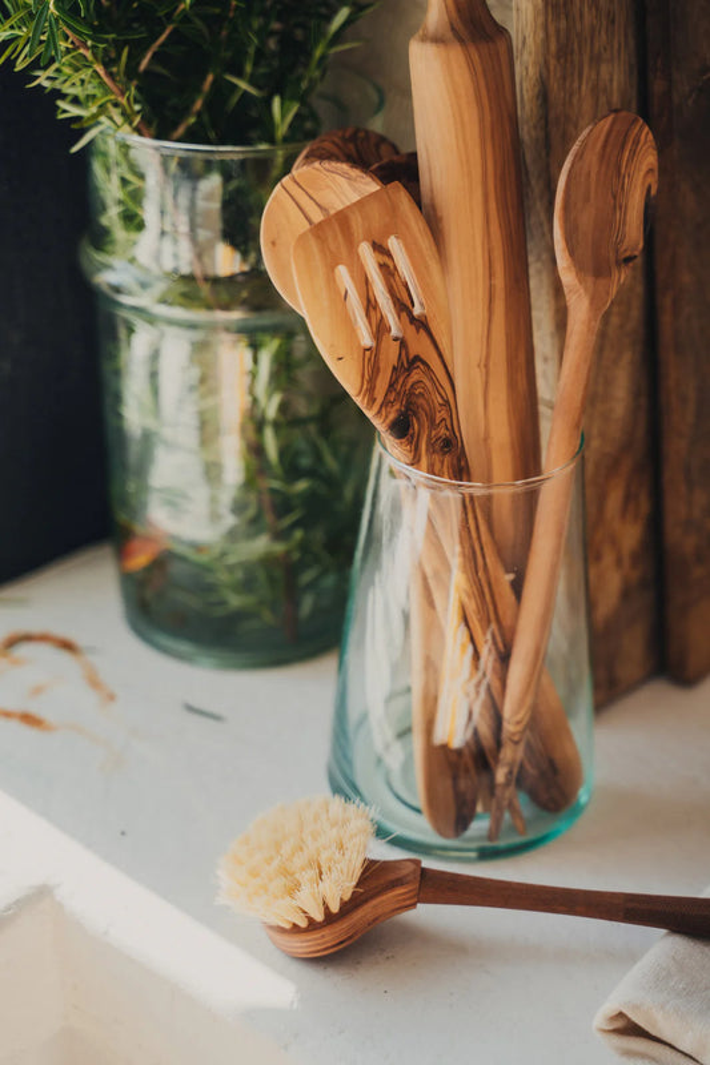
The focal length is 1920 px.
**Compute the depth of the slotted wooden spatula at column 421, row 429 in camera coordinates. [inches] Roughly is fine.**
29

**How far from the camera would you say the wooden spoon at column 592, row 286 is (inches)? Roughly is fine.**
28

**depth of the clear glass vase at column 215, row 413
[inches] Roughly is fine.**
35

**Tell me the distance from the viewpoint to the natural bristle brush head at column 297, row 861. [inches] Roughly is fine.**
29

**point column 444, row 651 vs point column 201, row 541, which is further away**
point column 201, row 541

